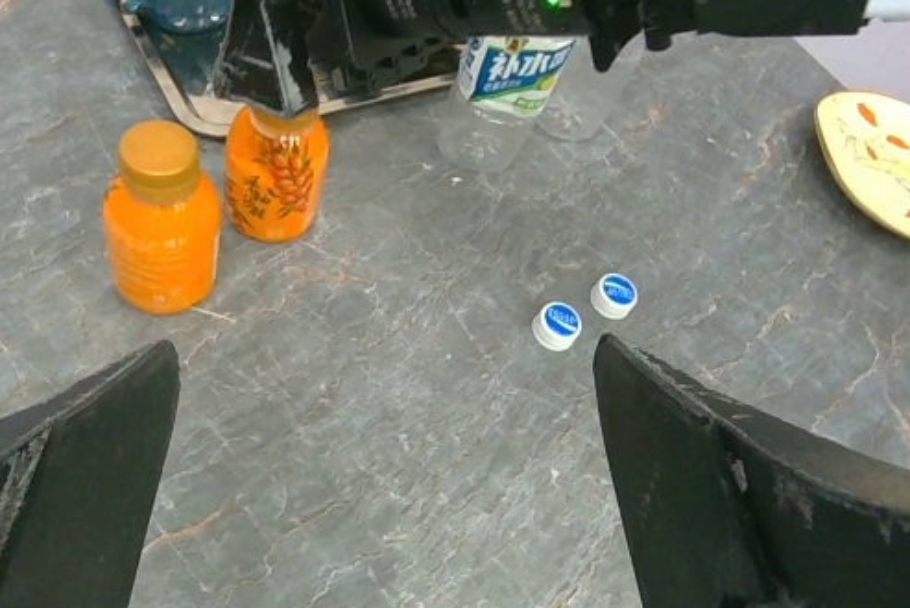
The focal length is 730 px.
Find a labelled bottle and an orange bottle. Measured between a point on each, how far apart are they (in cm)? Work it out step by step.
Labelled bottle: at (508, 74), depth: about 48.7 cm
Orange bottle: at (159, 204), depth: about 37.1 cm
Difference across the image: about 22.0 cm
Depth difference = 48.7 - 37.1 = 11.6 cm
Distance = sqrt(difference across the image^2 + depth difference^2) = sqrt(22.0^2 + 11.6^2) = 24.9 cm
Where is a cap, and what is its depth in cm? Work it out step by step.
Position in the image: (558, 324)
Opposite edges: (545, 344), (570, 308)
Size in pixels = sqrt((570 - 545)^2 + (344 - 308)^2) = 44 px
Actual size: about 3.1 cm
Distance from the camera = focal length * actual size / size in pixels = 730 * 3.1 / 44 = 51.4 cm
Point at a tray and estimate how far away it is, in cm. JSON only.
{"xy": [181, 60], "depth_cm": 56.7}
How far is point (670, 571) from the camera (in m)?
0.11
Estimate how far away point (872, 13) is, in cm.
23.6
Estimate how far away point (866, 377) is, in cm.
53.9
